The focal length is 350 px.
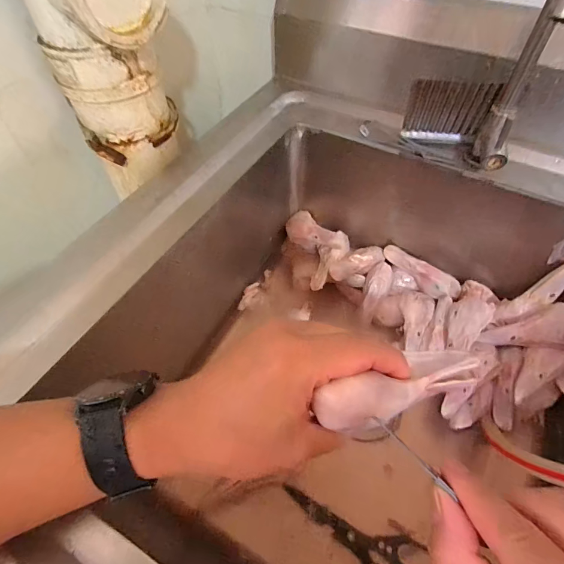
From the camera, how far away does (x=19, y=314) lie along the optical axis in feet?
1.004

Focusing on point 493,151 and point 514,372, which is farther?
point 514,372

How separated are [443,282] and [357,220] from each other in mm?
198

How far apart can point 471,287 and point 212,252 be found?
0.409 m

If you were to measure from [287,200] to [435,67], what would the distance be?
28.3cm

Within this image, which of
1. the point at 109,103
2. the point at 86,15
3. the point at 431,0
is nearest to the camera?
the point at 86,15

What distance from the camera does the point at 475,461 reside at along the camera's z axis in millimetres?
459

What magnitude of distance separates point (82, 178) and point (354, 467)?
1.824ft

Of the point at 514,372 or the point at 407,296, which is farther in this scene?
the point at 407,296

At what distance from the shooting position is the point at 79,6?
28.9cm

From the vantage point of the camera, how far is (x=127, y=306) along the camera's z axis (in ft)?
1.110

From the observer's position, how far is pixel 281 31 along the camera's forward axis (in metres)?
0.525

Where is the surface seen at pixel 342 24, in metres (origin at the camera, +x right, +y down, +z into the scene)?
(0.088, -0.376, 0.504)

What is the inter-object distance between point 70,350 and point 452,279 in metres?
0.527

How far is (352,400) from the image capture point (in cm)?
18.6

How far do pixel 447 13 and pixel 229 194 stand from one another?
0.368 m

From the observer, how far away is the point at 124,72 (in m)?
0.368

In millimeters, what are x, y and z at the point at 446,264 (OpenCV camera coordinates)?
(296, -31, 622)

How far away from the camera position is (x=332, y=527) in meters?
0.416

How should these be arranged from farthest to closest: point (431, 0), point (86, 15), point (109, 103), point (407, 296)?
point (407, 296), point (431, 0), point (109, 103), point (86, 15)

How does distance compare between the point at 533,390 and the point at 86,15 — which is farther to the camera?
the point at 533,390

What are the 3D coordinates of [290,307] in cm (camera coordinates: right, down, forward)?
(1.5, 4.7, 63.1)

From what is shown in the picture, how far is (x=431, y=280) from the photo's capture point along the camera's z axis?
0.551m
